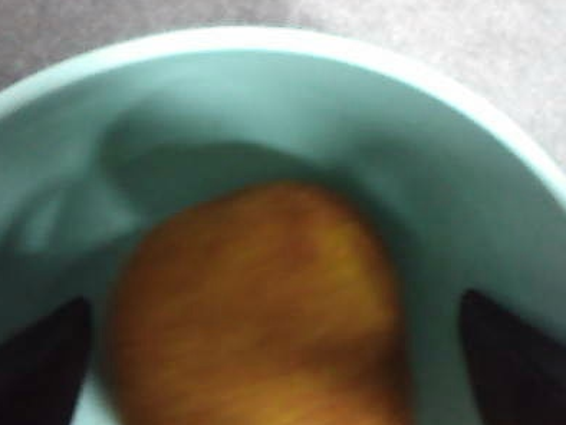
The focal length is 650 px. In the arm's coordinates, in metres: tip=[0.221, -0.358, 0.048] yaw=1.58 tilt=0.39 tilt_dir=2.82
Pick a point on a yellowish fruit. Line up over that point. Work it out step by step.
Yellowish fruit: pixel (265, 343)
Spot straight below the gripper: (283, 312)
Gap right in the image ≈ -0.006 m
Gap up in the image ≈ 0.000 m
Image right, in the arm's axes = (cos(yaw), sin(yaw)) = (cos(1.58), sin(1.58)) = (-0.009, 1.000)
Image up, in the arm's axes = (-sin(yaw), cos(yaw)) = (-1.000, -0.009)
Move = gap right · image right + gap up · image up = -0.006 · (-0.009, 1.000) + 0.000 · (-1.000, -0.009) = (0.000, -0.006) m
Goal = tip + move = (0.221, -0.358) + (0.000, -0.006) = (0.221, -0.364) m
Length of the move = √(0.000² + (-0.006)²) = 0.006 m
Lined up before the move (within 0.02 m)? 0.006 < 0.02, so yes
